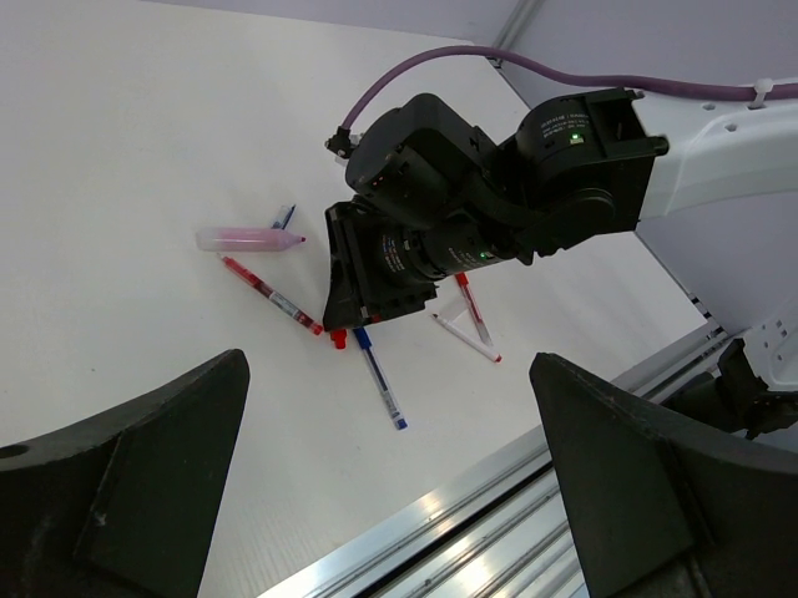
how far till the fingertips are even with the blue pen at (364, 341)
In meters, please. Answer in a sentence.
Along the tool axis, the blue pen at (364, 341) sits beyond the tool tip by 0.19 m.
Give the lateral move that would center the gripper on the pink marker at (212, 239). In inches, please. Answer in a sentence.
Measured sideways from the fingers, the position of the pink marker at (212, 239) is 7 in left.
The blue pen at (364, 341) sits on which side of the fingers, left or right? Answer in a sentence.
For alignment with the blue pen at (364, 341), the direction of travel is left.
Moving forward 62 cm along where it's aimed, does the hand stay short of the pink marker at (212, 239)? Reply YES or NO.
NO
